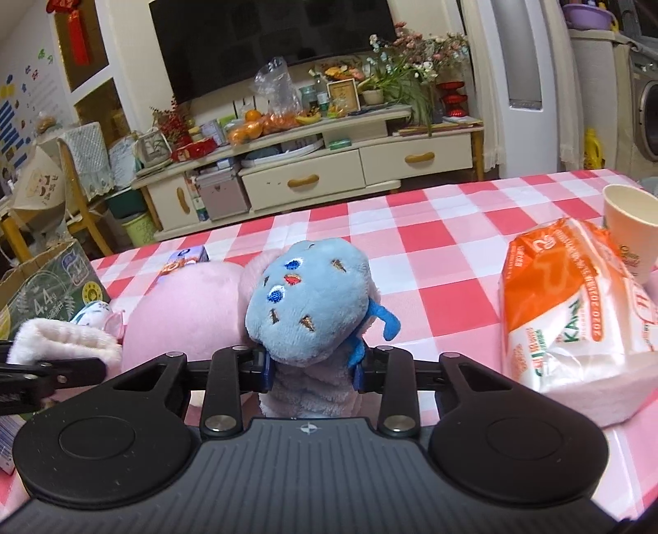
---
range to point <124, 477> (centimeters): 3.7
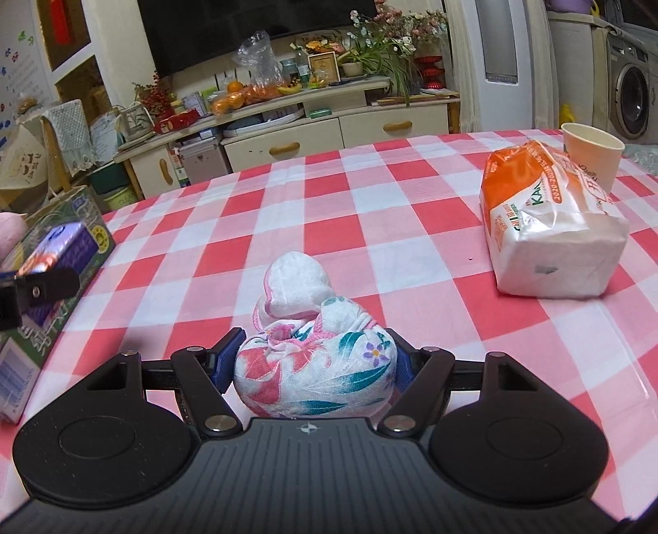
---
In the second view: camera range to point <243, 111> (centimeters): 116.9
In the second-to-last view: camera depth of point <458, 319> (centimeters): 20.8
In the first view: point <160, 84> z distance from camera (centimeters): 126.3
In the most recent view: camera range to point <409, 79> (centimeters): 115.0
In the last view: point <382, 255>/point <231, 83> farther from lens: point <231, 83>
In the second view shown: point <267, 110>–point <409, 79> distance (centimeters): 65.6
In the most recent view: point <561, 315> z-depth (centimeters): 13.9
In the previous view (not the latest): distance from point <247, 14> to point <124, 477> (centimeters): 160.0
